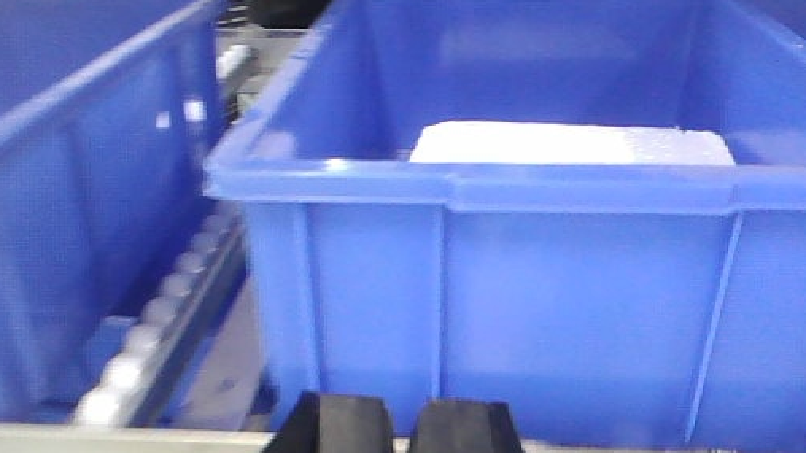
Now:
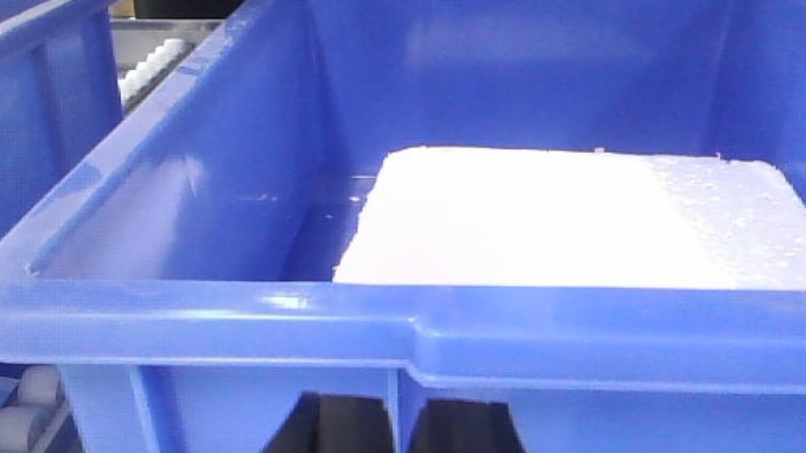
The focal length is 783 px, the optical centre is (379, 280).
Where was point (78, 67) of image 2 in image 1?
[195, 61]
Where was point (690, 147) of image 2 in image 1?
[660, 121]
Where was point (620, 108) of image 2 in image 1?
[610, 96]
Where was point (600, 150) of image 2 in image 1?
[589, 124]
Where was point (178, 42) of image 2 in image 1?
[244, 47]
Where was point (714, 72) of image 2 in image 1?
[684, 66]
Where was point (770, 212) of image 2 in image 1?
[706, 164]
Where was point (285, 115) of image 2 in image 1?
[350, 96]
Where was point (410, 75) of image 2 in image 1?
[444, 69]
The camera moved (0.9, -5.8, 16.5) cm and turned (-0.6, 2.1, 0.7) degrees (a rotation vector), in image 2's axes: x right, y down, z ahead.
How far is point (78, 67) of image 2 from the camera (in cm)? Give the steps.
Same point in image 1: (195, 61)
Lens distortion: small
Without the rotation = (195, 61) rotated by (0.6, -2.1, -0.7) degrees = (161, 52)
Shift in x = 161 - 78 = 83 px
Pixels from centre = 161 - 379 = -218 px
Depth = (focal length · move right - pixels from centre · move ahead) / shift = (783 · 0.9 - (-218) · 16.5) / 83 = (704.7 - (-3597)) / 83 = 4301.7 / 83 = 51.8 cm
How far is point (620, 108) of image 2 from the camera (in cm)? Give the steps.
Same point in image 1: (610, 96)
Lens distortion: small
Without the rotation = (610, 96) rotated by (0.6, -2.1, -0.7) degrees = (577, 87)
Shift in x = 577 - 620 = -43 px
Pixels from centre = 577 - 379 = 198 px
Depth = (focal length · move right - pixels from centre · move ahead) / shift = (783 · 0.9 - 198 · 16.5) / (-43) = (704.7 - 3267) / (-43) = -2562.3 / (-43) = 59.6 cm
